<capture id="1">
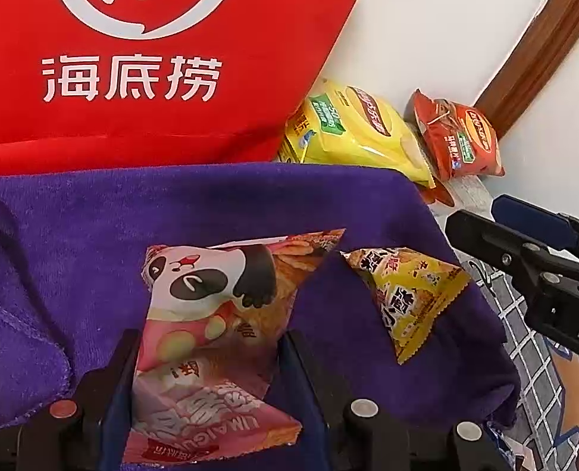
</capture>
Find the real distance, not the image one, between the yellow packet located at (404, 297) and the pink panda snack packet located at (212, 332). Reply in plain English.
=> The distance is about 16.1 cm.
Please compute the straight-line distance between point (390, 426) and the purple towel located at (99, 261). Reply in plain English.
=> Best guess: 17.4 cm.
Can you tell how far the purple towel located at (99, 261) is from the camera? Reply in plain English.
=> Roughly 18.5 cm from the viewpoint.
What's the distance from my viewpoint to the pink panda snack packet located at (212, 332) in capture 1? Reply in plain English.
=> 9.3 cm from the camera.
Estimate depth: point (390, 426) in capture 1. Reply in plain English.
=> Maybe 7.1 cm.
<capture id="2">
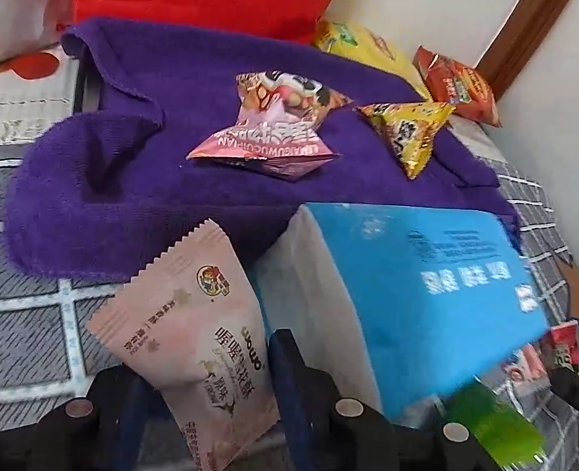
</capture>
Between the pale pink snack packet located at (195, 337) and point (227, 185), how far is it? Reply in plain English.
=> Roughly 12.0 cm.
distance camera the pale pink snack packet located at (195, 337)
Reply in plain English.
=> 9.3 cm or so.
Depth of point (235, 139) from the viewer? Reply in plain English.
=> Maybe 19.3 cm.
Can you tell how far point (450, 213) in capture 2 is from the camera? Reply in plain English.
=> That's 18.1 cm.
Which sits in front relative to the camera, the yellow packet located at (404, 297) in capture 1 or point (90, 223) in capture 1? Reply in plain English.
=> That would be point (90, 223) in capture 1.
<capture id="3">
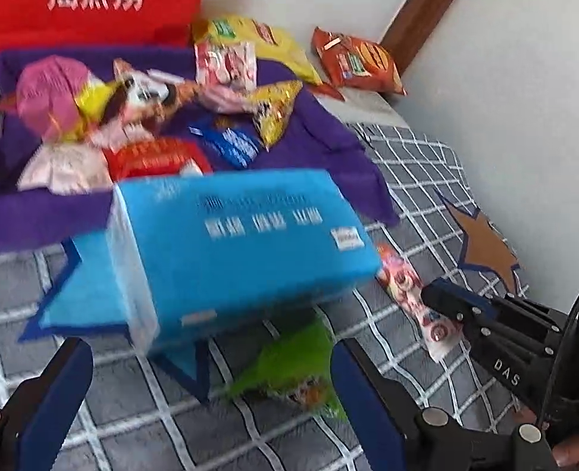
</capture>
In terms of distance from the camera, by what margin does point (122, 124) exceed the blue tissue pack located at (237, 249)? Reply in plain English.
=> Around 3.7 cm, I think.
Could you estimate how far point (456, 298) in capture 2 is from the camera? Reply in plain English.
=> That's 14.2 cm.
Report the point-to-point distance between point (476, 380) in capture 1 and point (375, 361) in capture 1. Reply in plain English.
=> ~9.3 cm
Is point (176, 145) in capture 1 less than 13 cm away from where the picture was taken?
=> Nope
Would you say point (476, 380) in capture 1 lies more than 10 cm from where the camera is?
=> Yep
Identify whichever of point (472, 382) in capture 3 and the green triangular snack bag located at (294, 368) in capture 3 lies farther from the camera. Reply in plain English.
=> Point (472, 382) in capture 3 is the farther one.
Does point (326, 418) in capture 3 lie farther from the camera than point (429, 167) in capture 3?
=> Nope
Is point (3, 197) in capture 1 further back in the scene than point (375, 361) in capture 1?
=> Nope
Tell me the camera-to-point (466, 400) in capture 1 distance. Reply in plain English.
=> That's 22.4 cm.
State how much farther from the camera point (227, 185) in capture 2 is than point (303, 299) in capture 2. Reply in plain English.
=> Estimated 5.7 cm.
